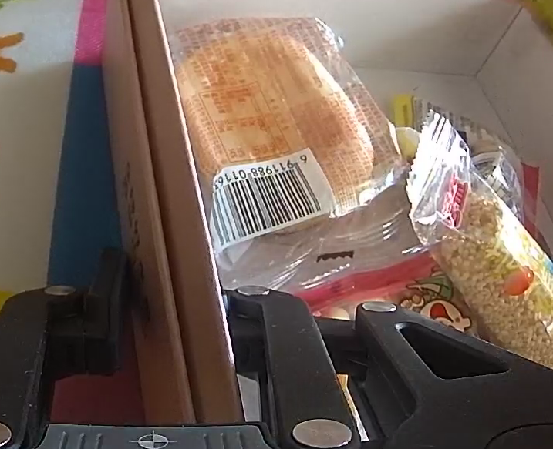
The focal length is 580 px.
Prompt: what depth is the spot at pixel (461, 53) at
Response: About 258 millimetres.

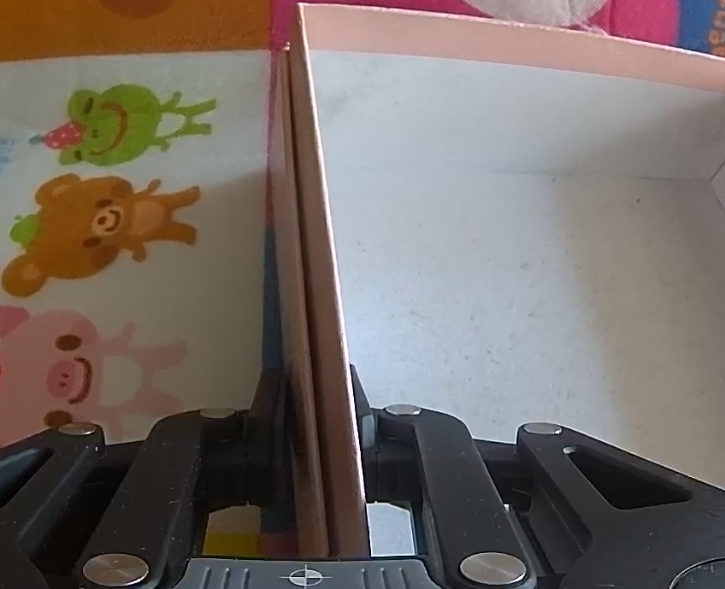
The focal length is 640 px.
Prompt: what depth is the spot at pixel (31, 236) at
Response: About 199 millimetres.

